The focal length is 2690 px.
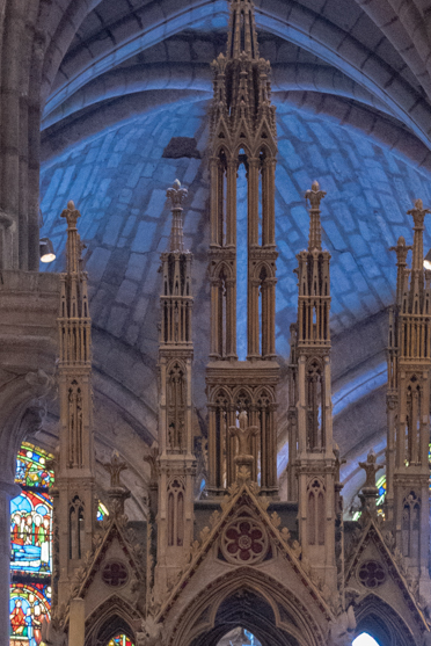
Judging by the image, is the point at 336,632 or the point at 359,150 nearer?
the point at 336,632

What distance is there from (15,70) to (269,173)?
402cm

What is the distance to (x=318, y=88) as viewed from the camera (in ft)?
86.4

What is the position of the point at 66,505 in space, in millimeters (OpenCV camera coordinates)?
(-796, 971, 14364)

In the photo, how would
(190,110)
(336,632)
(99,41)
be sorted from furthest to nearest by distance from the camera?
(190,110)
(99,41)
(336,632)

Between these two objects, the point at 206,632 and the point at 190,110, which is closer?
the point at 206,632

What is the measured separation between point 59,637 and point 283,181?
15763 millimetres

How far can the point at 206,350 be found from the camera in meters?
30.5

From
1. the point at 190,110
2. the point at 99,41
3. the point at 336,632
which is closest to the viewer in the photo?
the point at 336,632

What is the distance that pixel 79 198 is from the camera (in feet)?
96.7

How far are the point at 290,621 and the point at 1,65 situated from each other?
18.2 ft

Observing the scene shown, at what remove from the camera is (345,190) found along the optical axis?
29.1 m

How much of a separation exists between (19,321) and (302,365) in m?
3.71

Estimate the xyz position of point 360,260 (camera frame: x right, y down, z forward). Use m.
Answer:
(1.61, -0.69, 29.81)

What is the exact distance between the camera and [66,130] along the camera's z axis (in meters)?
26.3

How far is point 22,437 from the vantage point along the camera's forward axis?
18.0 metres

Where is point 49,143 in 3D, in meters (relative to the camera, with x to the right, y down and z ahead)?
(-1.62, -1.74, 26.32)

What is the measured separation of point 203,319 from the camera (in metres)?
30.3

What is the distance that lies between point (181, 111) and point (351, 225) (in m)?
2.48

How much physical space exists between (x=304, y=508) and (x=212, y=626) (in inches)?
33.7

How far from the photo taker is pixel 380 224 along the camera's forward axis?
29.4 meters

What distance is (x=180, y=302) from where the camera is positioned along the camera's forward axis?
47.6 feet
